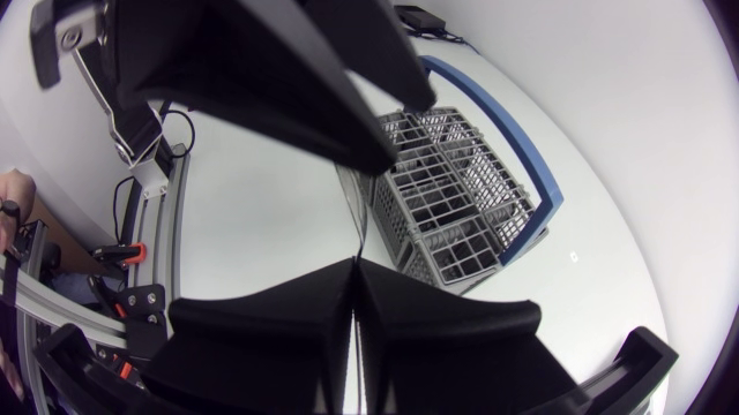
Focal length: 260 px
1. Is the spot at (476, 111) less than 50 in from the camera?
Yes.
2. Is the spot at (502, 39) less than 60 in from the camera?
Yes.
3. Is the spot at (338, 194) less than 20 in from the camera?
Yes.
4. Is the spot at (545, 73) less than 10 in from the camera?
No.
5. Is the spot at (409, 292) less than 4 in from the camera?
Yes.
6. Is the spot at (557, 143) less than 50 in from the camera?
Yes.
